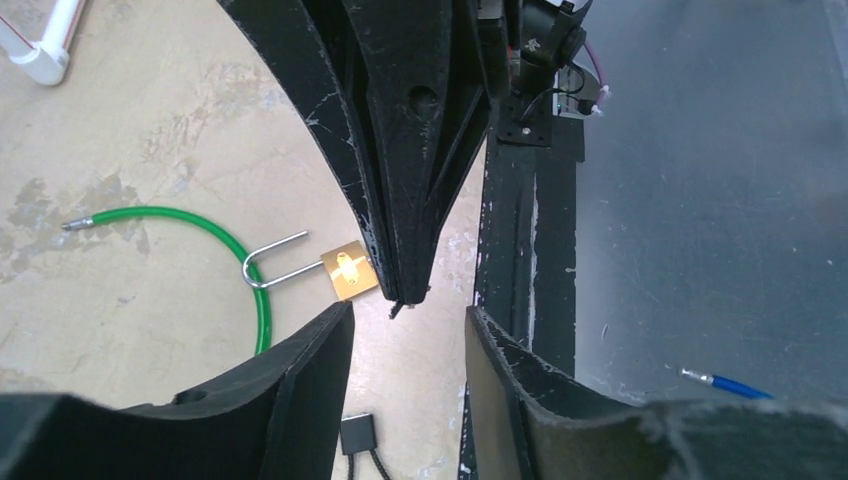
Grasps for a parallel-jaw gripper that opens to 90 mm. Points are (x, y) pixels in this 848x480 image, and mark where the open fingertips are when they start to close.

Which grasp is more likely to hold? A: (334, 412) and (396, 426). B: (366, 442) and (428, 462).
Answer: A

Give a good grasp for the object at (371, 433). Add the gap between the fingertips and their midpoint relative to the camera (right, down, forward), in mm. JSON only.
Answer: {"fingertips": [[351, 406], [378, 465]], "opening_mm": 60, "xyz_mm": [-64, 184, 412]}

